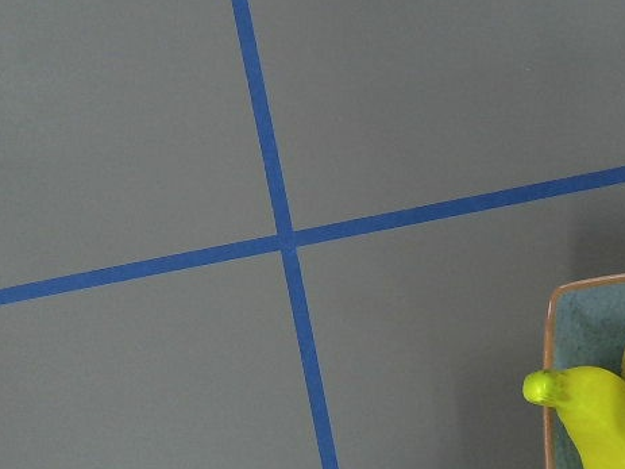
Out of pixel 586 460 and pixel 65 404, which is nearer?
pixel 586 460

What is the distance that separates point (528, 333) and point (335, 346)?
12.2cm

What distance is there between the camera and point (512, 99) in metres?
0.389

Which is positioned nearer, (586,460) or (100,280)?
(586,460)

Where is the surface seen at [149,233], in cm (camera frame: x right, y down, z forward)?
(-10.3, -0.1, 40.3)

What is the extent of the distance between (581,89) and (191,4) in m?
0.251

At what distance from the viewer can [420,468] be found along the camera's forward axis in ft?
1.285

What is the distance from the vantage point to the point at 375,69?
0.395 m

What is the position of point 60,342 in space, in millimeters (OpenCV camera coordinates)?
(-161, 69, 406)

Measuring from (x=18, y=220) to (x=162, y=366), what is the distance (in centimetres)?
13.1

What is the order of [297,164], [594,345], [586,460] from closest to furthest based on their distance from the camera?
1. [586,460]
2. [594,345]
3. [297,164]

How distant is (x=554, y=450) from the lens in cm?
32.9

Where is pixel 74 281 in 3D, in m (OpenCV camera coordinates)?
(-0.151, 0.030, 0.405)

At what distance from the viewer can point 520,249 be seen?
0.388 meters

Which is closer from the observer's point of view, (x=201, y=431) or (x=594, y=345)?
(x=594, y=345)

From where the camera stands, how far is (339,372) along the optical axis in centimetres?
39.5

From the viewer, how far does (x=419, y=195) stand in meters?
0.393

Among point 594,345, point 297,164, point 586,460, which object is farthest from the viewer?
point 297,164

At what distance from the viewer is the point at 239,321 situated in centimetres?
39.9

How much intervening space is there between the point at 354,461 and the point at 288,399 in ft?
0.189

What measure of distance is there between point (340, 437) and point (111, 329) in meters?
0.161

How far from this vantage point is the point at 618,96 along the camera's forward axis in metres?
0.385

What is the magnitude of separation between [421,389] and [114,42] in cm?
29.4
